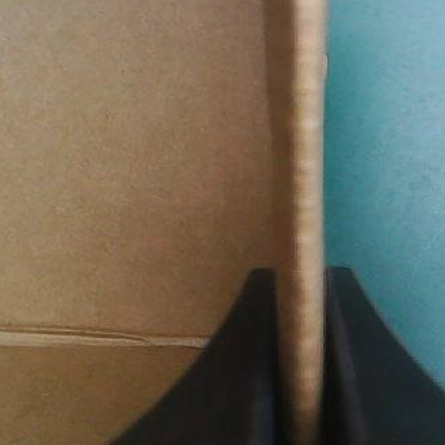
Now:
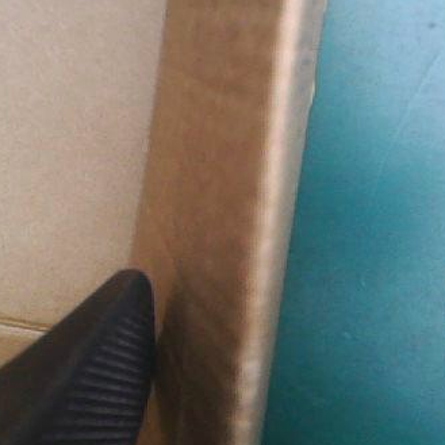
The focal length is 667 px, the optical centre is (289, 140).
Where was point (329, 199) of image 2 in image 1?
[387, 260]
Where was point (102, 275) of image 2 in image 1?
[224, 271]
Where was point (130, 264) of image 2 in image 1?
[246, 267]
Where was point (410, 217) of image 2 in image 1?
[440, 287]
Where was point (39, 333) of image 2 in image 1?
[173, 299]
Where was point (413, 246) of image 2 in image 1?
[437, 309]
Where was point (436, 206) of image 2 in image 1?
out of view
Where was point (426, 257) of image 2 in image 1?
out of view
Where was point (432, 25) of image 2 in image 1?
out of view
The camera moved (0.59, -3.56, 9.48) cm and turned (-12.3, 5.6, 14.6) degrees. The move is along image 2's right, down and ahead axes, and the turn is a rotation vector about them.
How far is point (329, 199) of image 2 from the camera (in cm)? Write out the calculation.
In image 1: (387, 260)
Lens distortion: small
Corrected for the turn = (387, 260) rotated by (12.3, -5.6, -14.6) degrees = (329, 97)
Disparity in y = 97 - 199 = -102 px
Pixels from centre = 97 - 140 = -43 px
Depth = (focal length * move down - pixels from centre * move ahead) / disparity = (667 * (-3.56) - (-43) * 9.48) / (-102) = (-2374.52 - (-407.64)) / (-102) = -1966.88 / (-102) = 19.3 cm
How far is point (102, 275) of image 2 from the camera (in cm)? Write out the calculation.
In image 1: (224, 271)
Lens distortion: small
Corrected for the turn = (224, 271) rotated by (12.3, -5.6, -14.6) degrees = (177, 149)
Disparity in y = 149 - 275 = -126 px
Pixels from centre = 149 - 140 = 9 px
Depth = (focal length * move down - pixels from centre * move ahead) / disparity = (667 * (-3.56) - 9 * 9.48) / (-126) = (-2374.52 - 85.32) / (-126) = -2459.84 / (-126) = 19.5 cm
